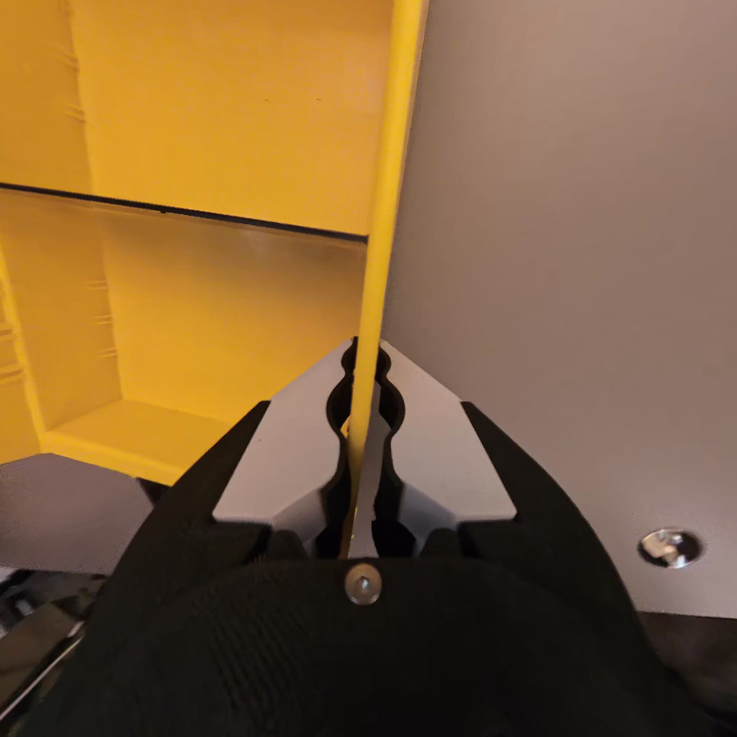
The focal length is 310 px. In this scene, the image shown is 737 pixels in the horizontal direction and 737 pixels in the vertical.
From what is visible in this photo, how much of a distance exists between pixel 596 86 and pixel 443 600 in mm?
198

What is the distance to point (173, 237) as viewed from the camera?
0.577 ft

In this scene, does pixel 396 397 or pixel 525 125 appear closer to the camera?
pixel 396 397

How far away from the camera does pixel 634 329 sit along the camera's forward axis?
163 mm

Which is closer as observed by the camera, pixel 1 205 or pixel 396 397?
pixel 396 397

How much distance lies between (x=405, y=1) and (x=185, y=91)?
13.8 cm

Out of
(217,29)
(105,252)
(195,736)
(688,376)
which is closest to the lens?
(195,736)

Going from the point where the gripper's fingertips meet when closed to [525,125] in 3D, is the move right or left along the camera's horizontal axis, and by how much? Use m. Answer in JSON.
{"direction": "right", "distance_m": 0.074}

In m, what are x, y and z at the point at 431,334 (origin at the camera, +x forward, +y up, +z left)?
(0.188, 0.021, -0.038)

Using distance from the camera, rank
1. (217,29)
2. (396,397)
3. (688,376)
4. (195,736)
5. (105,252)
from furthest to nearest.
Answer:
(105,252) > (688,376) > (217,29) > (396,397) > (195,736)

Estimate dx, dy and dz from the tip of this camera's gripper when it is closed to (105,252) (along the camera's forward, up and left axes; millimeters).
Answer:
(34, 57, 157)

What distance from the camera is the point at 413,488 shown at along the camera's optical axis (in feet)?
0.23

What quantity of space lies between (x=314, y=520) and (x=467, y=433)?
4.5 cm

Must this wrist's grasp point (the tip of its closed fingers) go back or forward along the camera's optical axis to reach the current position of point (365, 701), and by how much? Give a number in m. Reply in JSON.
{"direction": "back", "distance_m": 0.114}

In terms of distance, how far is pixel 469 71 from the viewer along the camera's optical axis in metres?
0.14

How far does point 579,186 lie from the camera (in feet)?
0.48

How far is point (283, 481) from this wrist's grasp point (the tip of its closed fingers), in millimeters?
93

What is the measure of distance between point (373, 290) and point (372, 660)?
78 mm

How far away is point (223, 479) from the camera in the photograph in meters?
0.07

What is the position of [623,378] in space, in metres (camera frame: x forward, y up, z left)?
(0.173, -0.006, -0.143)

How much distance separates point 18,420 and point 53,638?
1.436ft

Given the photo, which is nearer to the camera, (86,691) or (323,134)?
(86,691)

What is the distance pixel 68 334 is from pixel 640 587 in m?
0.41

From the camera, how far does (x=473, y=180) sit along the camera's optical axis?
0.15 meters

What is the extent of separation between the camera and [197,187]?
6.36 inches

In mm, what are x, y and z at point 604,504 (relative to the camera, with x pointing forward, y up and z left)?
(204, -90, -155)

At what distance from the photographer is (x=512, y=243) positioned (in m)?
0.16
